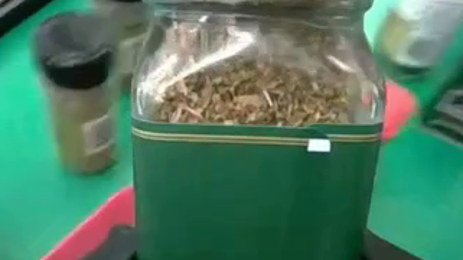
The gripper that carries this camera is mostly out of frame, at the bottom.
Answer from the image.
Determine whether the green-lidded spice jar at (257, 106) is within 6 cm of the end-effector fingertips.
Answer: Yep.
